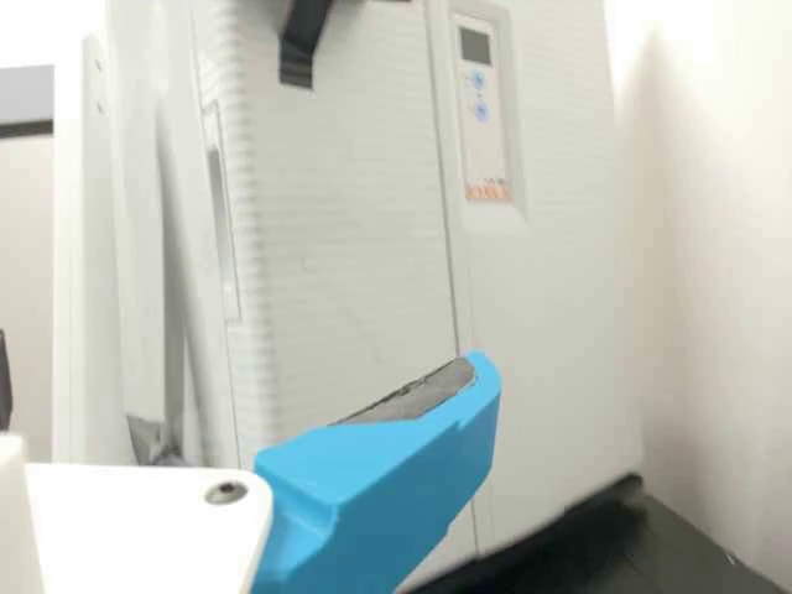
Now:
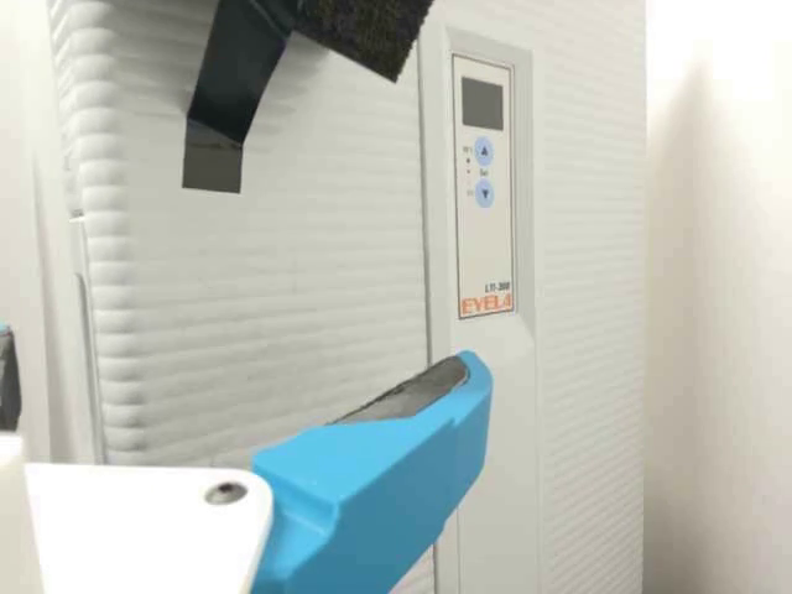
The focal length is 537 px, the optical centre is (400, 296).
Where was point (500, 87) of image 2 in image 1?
[487, 35]
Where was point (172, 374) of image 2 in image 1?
[276, 206]
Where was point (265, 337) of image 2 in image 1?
[332, 191]
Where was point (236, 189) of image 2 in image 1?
[311, 89]
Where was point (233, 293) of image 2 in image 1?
[311, 158]
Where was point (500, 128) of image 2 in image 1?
[489, 64]
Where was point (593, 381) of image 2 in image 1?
[580, 269]
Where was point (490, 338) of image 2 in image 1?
[492, 220]
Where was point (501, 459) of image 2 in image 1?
[507, 316]
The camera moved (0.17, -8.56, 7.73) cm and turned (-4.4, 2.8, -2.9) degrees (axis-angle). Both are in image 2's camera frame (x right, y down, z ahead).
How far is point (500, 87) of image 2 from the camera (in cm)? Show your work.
Match in image 1: (487, 35)
Lens distortion: small
Corrected for the turn = (487, 35) rotated by (4.4, -2.8, 2.9) degrees = (478, -12)
Shift in y = -12 - 87 = -99 px
Pixels from centre = -12 - 296 = -308 px
Depth = (focal length × move down - pixels from centre × move ahead) / shift = (537 × (-8.56) - (-308) × 7.73) / (-99) = (-4596.72 - (-2380.84)) / (-99) = -2215.88 / (-99) = 22.4 cm
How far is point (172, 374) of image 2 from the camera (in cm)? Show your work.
Match in image 1: (276, 206)
Lens distortion: small
Corrected for the turn = (276, 206) rotated by (4.4, -2.8, 2.9) degrees = (252, 154)
Shift in y = 154 - 374 = -220 px
Pixels from centre = 154 - 296 = -142 px
Depth = (focal length × move down - pixels from centre × move ahead) / shift = (537 × (-8.56) - (-142) × 7.73) / (-220) = (-4596.72 - (-1097.66)) / (-220) = -3499.06 / (-220) = 15.9 cm
